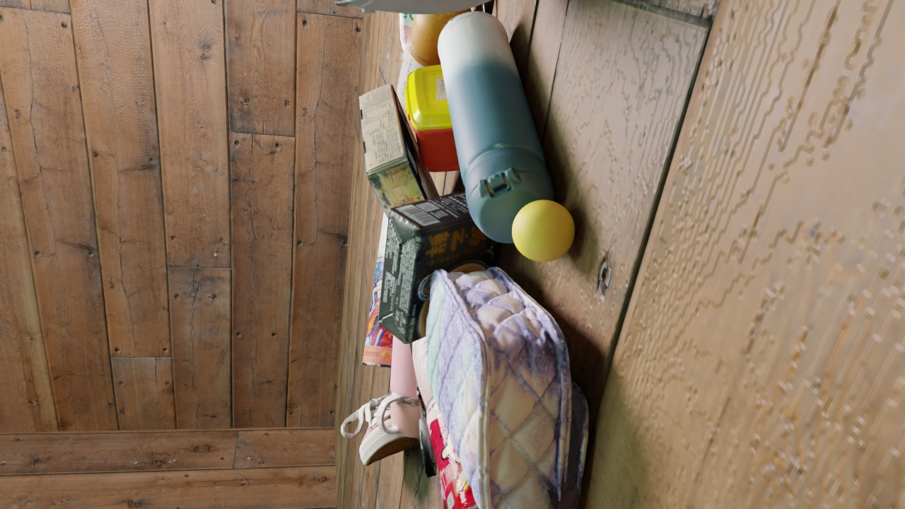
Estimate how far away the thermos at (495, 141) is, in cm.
51.0
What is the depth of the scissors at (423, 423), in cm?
72.7
